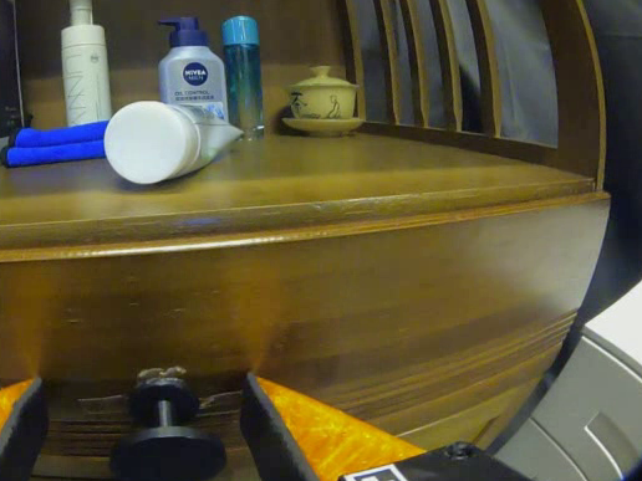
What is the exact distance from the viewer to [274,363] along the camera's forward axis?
0.481 ft

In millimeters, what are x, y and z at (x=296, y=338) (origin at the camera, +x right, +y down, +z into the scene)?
(-7, 41, 146)

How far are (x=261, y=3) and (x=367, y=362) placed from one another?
484mm

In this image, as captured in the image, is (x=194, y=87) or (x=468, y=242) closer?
(x=468, y=242)

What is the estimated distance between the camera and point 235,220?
0.423 ft

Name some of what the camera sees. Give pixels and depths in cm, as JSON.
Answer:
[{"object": "teal bottle", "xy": [243, 72], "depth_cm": 36.1}, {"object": "lidded cup", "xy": [324, 98], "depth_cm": 40.3}, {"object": "blue-capped pump bottle", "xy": [193, 72], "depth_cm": 32.6}, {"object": "folded blue cloth", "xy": [56, 138], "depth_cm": 24.7}, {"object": "countertop", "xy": [116, 215], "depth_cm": 11.7}, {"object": "white pump bottle", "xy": [85, 60], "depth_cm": 28.4}]

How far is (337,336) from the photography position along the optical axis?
154mm

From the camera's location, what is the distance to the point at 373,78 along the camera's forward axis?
472 mm

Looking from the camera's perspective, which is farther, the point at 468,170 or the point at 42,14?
the point at 42,14

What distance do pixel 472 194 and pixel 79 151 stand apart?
0.856 feet

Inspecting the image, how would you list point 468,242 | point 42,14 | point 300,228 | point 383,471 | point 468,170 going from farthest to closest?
point 42,14, point 468,170, point 468,242, point 300,228, point 383,471

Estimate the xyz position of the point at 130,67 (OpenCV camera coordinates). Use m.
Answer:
(-0.203, -0.233, 0.392)

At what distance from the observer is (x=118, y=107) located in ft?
1.30

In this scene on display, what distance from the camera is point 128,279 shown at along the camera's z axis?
0.11 m

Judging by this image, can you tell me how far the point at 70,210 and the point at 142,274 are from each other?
0.04 metres

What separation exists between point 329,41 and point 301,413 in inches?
20.03

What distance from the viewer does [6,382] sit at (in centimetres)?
10.7

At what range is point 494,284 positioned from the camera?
185 millimetres
